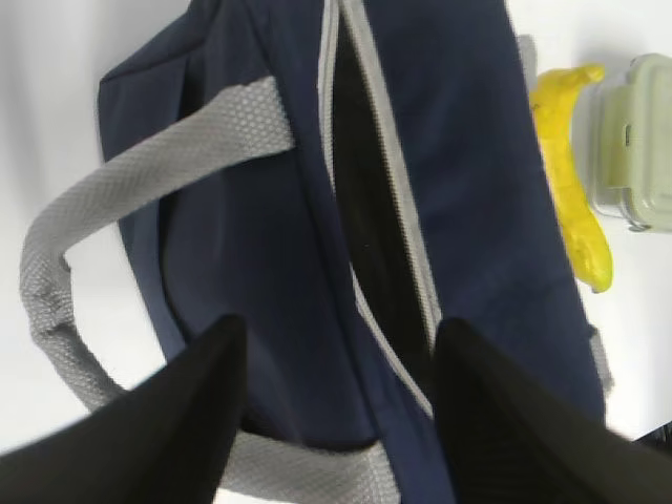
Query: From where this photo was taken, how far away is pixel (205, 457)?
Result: Roughly 3.5 in from the viewpoint.
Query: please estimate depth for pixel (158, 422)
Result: That's 2.9 in.
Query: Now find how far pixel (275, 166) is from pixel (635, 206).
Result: It comes to 16.4 in.
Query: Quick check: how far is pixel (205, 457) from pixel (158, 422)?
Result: About 0.8 in apart.
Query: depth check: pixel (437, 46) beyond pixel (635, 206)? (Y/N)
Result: N
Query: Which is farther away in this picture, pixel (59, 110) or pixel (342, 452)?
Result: My answer is pixel (59, 110).
